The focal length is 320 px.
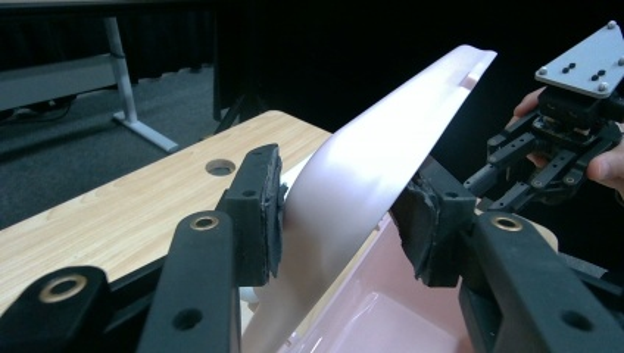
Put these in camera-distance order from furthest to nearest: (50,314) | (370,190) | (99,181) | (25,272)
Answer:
(99,181), (25,272), (370,190), (50,314)

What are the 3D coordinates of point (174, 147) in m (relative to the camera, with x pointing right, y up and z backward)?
(-0.696, 0.147, -1.609)

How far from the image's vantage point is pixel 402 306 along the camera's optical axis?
37.0 centimetres

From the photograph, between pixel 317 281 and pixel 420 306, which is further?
pixel 420 306

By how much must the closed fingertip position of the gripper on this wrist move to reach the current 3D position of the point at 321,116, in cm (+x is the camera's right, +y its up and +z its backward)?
(3.5, 24.9, -124.7)

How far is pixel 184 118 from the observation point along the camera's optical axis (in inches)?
75.01

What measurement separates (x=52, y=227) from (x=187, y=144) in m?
1.359

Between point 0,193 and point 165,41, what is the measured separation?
134.9cm

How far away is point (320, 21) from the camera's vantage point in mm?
1168

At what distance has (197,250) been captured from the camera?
0.064m

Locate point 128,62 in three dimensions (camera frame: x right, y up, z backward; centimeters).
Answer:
(-116.7, 72.8, -201.7)

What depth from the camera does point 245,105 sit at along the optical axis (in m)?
1.576

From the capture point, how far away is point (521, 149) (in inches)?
11.84

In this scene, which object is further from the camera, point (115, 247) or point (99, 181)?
point (99, 181)

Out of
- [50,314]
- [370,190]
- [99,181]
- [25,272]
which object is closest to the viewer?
[50,314]

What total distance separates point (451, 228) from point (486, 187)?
263 millimetres

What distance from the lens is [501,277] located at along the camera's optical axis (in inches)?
2.32

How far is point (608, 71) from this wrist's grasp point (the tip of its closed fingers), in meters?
0.267

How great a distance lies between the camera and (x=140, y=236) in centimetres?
40.1

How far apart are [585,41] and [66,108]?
224.1 cm

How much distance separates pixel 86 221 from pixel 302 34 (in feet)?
3.494

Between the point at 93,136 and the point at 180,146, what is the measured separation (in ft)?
1.471

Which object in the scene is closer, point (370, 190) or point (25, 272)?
point (370, 190)

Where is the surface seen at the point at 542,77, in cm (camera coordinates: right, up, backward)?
(19.0, 8.2, -26.2)

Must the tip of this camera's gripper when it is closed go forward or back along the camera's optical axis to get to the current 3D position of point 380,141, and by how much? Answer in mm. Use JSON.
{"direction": "back", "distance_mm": 21}

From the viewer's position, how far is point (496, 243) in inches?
2.56

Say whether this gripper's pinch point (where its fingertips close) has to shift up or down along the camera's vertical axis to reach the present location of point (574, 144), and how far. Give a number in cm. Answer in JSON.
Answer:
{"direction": "up", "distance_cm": 2.3}
